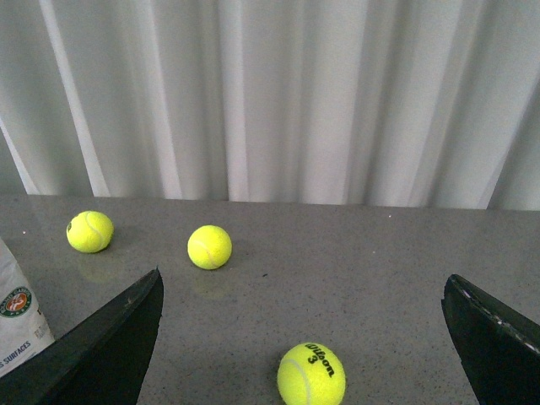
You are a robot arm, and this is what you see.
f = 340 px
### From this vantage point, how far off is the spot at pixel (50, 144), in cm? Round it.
68 cm

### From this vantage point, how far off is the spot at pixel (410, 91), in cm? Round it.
60 cm

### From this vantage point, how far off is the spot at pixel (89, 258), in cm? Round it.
54 cm

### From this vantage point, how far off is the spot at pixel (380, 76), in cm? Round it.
60 cm

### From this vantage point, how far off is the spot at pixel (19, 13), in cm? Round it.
54 cm

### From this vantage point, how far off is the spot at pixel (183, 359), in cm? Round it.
39 cm

